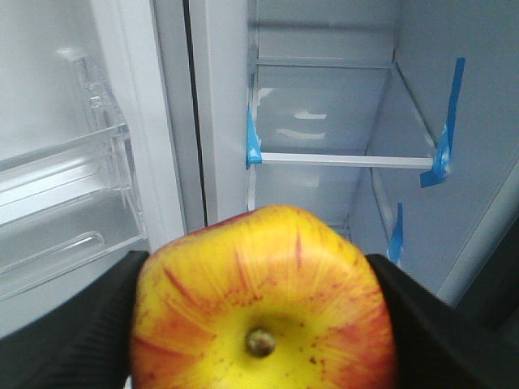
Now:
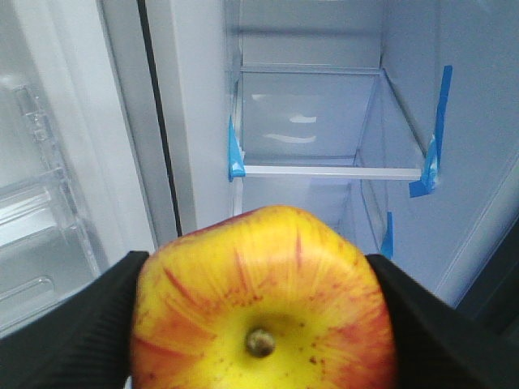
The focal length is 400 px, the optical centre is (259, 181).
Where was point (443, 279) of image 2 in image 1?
[452, 264]
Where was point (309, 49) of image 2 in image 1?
[323, 42]
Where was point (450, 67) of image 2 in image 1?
[463, 59]
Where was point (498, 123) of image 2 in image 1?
[508, 112]
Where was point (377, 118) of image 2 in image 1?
[388, 112]
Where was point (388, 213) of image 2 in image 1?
[399, 204]
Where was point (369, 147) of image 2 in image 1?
[380, 140]
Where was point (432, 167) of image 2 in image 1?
[444, 156]
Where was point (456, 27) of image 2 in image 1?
[469, 20]
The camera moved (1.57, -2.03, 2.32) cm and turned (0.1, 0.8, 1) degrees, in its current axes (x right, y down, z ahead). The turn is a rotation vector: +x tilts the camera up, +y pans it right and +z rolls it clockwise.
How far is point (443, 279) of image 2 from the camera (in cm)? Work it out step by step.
Match in image 1: (452, 264)
Lens distortion: small
With the camera's turn undone = (452, 264) rotated by (-0.1, -0.8, -1) degrees = (447, 261)
Parallax in y = 261 - 279 = -18 px
Pixels from centre = 261 - 181 = 80 px
Depth = (focal length * move down - pixels from centre * move ahead) / parallax = (400 * (-2.03) - 80 * 2.32) / (-18) = (-812 - 185.6) / (-18) = -997.6 / (-18) = 55.4 cm
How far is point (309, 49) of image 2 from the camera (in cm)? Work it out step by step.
Match in image 1: (323, 42)
Lens distortion: small
With the camera's turn undone = (323, 42) rotated by (-0.1, -0.8, -1) degrees = (315, 42)
Parallax in y = 42 - 49 = -7 px, too small to triangulate
Depth by eye ~ 81.1 cm
